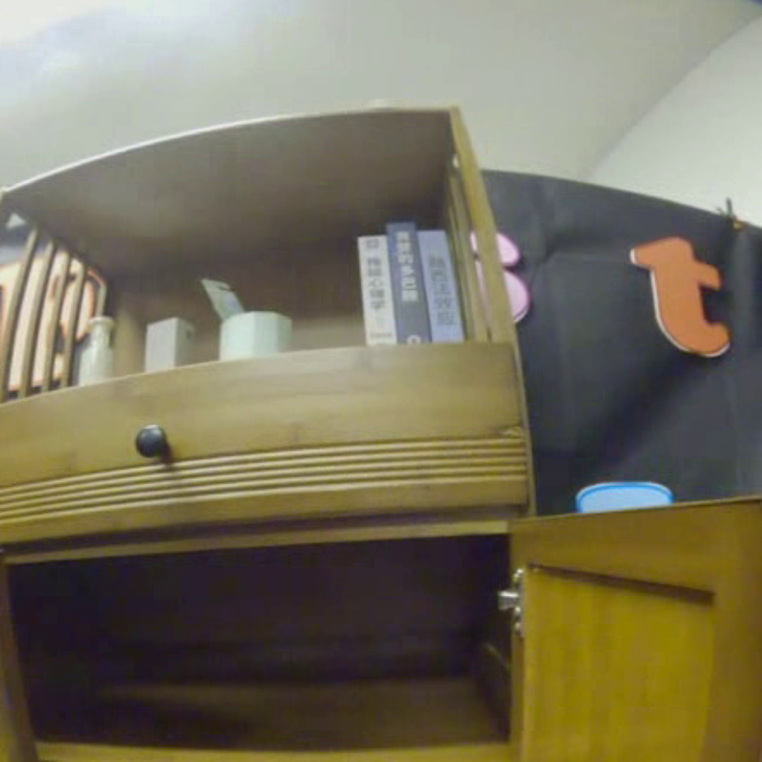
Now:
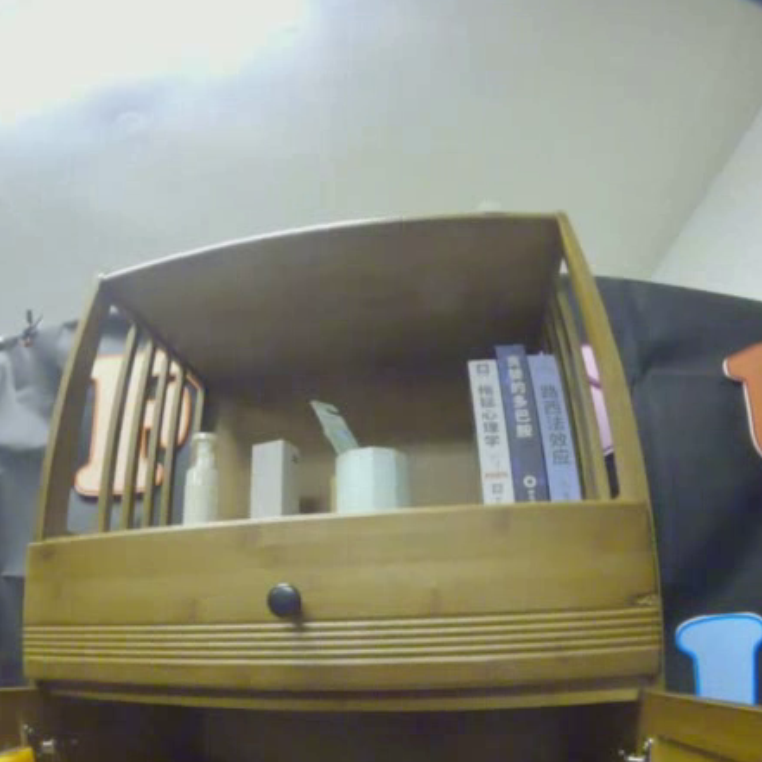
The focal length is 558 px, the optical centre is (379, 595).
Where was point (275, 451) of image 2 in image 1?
[169, 329]
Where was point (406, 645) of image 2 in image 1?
[269, 477]
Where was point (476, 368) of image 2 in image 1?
[365, 243]
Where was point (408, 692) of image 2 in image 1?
[273, 524]
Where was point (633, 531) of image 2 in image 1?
[497, 367]
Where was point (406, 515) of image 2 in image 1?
[273, 359]
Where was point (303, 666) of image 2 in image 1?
[172, 504]
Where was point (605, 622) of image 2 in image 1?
[469, 452]
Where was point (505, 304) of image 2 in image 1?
[399, 190]
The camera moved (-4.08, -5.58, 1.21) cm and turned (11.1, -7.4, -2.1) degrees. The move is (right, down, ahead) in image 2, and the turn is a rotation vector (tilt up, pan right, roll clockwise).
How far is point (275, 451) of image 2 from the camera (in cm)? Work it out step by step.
In image 1: (169, 329)
Lens distortion: too large to triangulate
Depth ≈ 69.3 cm
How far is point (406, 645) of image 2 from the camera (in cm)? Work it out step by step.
In image 1: (269, 477)
Lens distortion: too large to triangulate
Depth ≈ 35.9 cm
